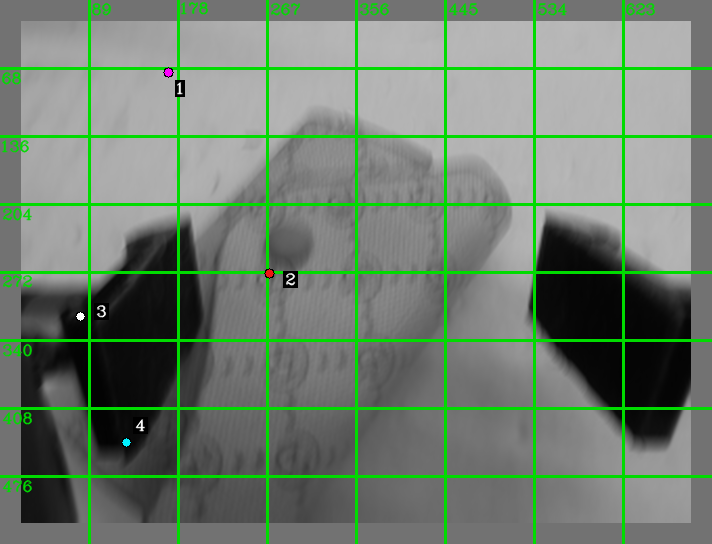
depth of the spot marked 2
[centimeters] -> 9.6
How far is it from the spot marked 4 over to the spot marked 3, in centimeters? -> 2.2
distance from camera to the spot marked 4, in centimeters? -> 6.9
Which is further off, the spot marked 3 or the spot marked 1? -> spot marked 1
